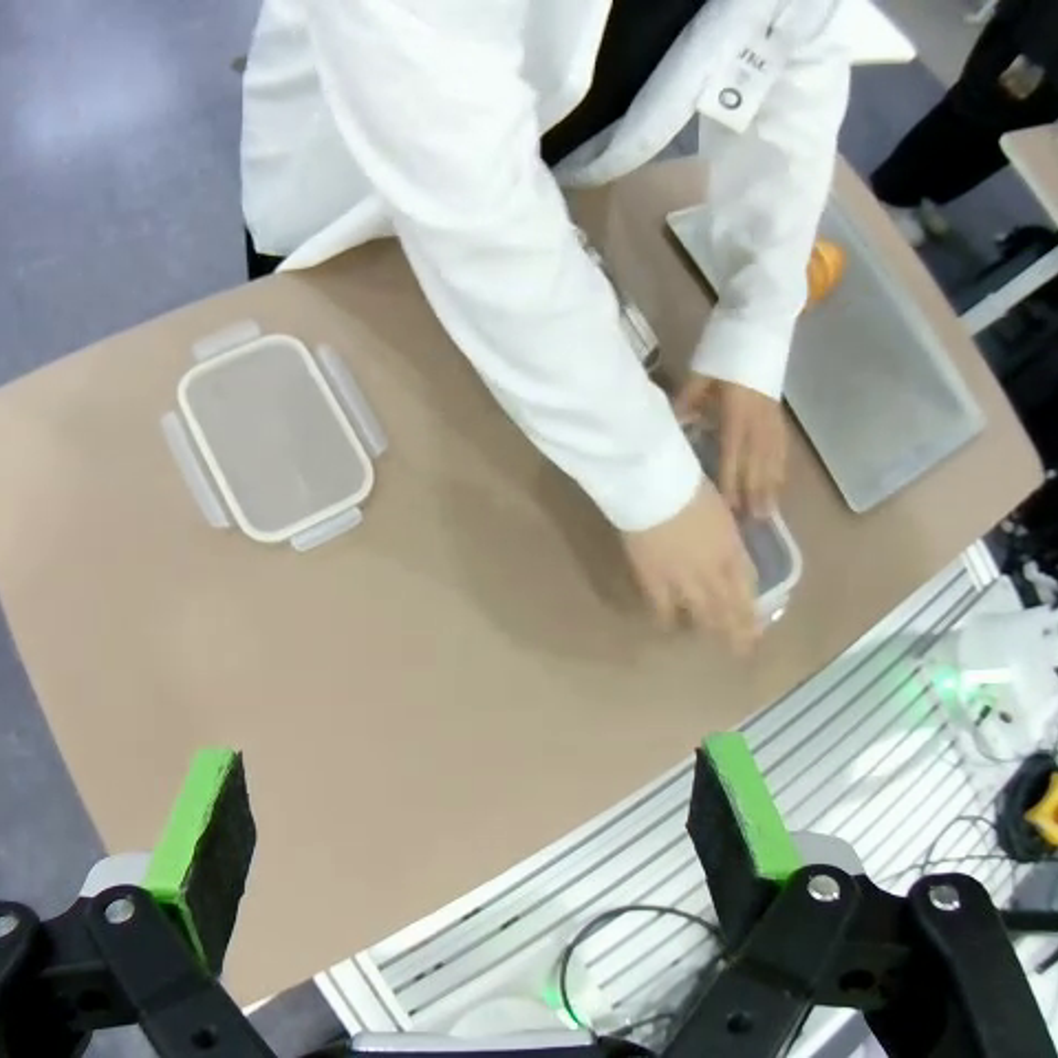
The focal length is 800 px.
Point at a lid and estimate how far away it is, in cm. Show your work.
Location: (283, 452)
Endpoints: (209, 468), (337, 404)
Span in the image = √((337 - 209)² + (468 - 404)²) = 143 px
Physical span ≈ 13.0 cm
Depth = focal length × physical span / span in the image = 800 × 13.0 / 143 = 72.7 cm
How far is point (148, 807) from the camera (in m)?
0.594
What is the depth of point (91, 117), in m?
1.750
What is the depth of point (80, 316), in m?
1.598
